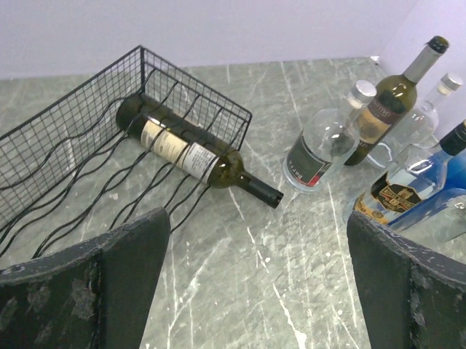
Hand placement for shoving the wine bottle at (156,123) toward the gripper: right or left side of it, from the camera's view?
left

Say someone nudges the wine bottle at (156,123) straight toward the middle of the picture. Would it slide right or left?
right

